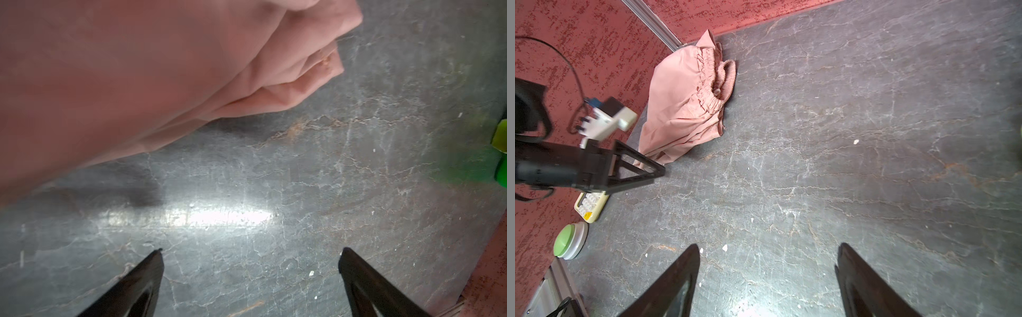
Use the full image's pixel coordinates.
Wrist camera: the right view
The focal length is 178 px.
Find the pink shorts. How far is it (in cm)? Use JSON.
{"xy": [685, 110], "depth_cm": 42.0}
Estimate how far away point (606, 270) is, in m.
0.388
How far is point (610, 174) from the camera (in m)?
0.240
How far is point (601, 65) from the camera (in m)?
0.541
